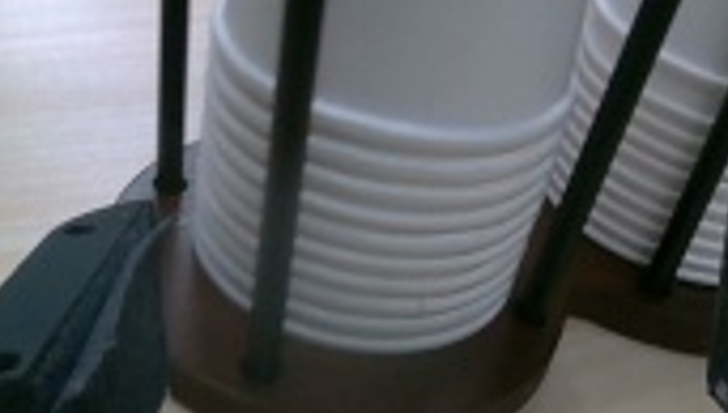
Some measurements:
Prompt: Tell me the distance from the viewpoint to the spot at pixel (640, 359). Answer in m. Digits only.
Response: 0.225

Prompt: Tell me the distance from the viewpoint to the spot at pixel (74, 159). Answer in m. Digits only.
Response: 0.250

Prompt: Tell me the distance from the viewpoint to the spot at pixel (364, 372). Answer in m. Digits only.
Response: 0.189

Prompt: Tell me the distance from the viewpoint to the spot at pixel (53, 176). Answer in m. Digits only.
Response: 0.241

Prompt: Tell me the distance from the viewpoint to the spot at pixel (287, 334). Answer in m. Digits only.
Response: 0.191

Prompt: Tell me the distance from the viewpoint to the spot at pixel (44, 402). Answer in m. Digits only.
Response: 0.069

